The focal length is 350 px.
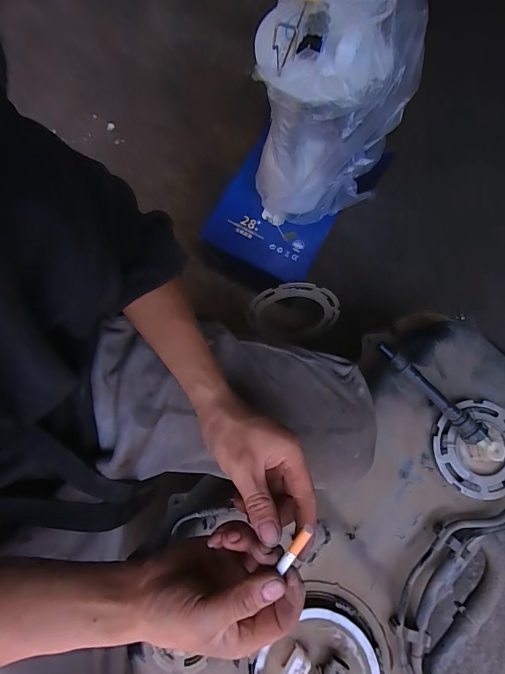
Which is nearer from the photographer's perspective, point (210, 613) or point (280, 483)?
point (210, 613)

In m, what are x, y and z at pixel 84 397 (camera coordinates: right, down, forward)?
(-0.192, 0.070, 0.397)

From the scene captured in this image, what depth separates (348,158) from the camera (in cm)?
50.7

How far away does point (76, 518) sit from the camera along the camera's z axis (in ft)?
1.321

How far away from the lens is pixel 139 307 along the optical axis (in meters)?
0.352

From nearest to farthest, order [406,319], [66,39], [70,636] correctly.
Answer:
[70,636], [406,319], [66,39]

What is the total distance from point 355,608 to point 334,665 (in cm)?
6.5

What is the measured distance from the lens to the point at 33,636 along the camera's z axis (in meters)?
0.273

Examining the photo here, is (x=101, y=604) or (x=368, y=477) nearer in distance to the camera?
(x=101, y=604)

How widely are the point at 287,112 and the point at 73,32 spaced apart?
0.942m

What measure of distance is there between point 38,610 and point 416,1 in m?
0.716

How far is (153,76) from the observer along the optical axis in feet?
3.233

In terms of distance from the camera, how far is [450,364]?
20.51 inches

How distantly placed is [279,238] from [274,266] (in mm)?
55

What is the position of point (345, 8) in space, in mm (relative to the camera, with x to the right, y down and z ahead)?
(102, -361, 381)

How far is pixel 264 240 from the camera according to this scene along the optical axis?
681 millimetres

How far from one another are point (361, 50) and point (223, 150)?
2.416 feet

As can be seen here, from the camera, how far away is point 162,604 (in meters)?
0.255

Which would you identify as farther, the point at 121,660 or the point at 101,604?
the point at 121,660

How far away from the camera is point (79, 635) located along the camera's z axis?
10.69 inches

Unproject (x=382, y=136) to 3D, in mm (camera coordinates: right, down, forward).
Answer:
(183, -282, 488)

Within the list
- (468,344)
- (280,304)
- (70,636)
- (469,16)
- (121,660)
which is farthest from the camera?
(469,16)

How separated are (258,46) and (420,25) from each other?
0.183 metres
